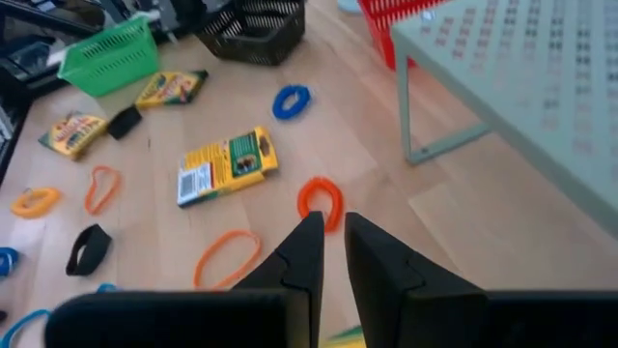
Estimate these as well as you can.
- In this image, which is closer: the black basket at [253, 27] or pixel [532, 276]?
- pixel [532, 276]
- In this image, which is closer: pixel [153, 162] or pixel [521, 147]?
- pixel [521, 147]
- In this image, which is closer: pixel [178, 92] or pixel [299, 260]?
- pixel [299, 260]
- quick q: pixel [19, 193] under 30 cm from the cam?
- no
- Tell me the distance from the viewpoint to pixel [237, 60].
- 48.8 cm
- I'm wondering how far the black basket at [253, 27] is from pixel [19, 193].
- 42.5 cm
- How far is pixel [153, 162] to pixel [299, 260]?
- 38.3 cm
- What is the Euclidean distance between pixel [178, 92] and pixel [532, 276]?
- 46.8 cm
